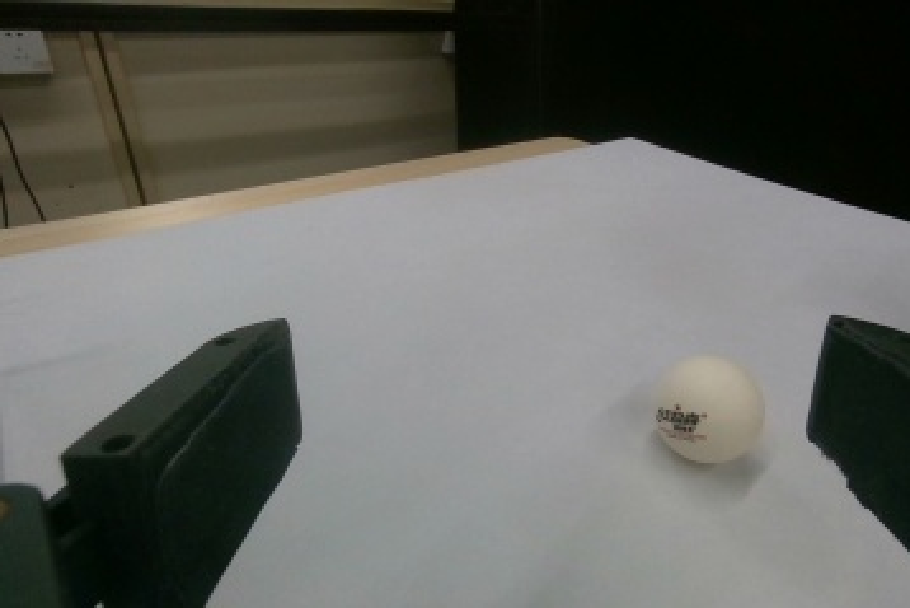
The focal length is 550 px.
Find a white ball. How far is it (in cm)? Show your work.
Position in the image: (713, 408)
Edge pixels: (709, 357), (709, 464)
Apparent span = 464 - 357 = 107 px
Actual span ≈ 3.8 cm
Distance = focal length × actual span / apparent span = 550 × 3.8 / 107 = 19.5 cm
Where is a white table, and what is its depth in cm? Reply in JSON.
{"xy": [468, 293], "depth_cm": 30.8}
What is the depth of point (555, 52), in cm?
140.5
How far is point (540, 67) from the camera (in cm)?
142.5
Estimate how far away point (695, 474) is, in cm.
20.6
